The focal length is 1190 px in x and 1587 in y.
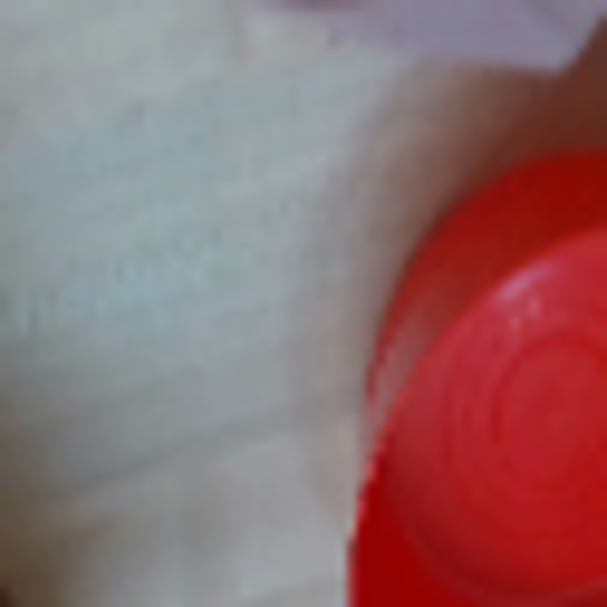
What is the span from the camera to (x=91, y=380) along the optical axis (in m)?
0.28

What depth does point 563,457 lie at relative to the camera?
0.990ft

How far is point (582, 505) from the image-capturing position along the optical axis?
1.007ft

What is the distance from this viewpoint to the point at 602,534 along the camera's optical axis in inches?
12.19

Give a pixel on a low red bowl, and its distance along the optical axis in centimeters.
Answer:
(602, 496), 30.6 centimeters

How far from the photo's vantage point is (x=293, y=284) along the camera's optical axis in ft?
0.91

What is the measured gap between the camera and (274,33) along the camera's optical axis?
255mm

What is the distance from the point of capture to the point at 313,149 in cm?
26.4

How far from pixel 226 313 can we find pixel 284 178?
0.094 feet

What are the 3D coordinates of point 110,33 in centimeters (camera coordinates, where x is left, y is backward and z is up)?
(4.1, -25.0, 4.3)

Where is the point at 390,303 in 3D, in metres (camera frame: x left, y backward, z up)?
(-0.020, -0.276, 0.000)

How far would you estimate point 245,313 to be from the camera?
0.28m

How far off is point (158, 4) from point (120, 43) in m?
0.01

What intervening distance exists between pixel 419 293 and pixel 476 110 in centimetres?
3.4

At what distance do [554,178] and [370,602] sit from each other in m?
0.08
